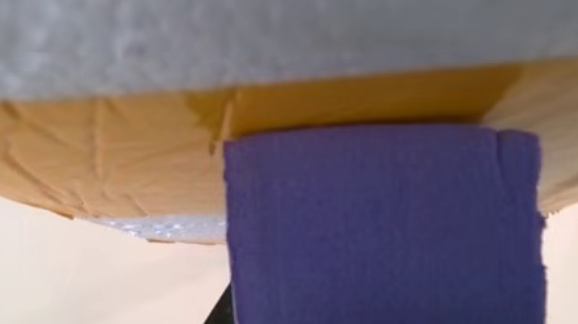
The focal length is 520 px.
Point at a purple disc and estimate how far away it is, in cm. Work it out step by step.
Location: (381, 318)
Edge pixels: (233, 323), (545, 316)
Apparent span = sqrt((545 - 233)**2 + (323 - 316)**2) = 312 px
Physical span ~ 3.4 cm
Distance from the camera = focal length * physical span / apparent span = 520 * 3.4 / 312 = 5.7 cm
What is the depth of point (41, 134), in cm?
5.5
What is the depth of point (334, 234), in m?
0.053
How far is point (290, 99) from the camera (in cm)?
4.9
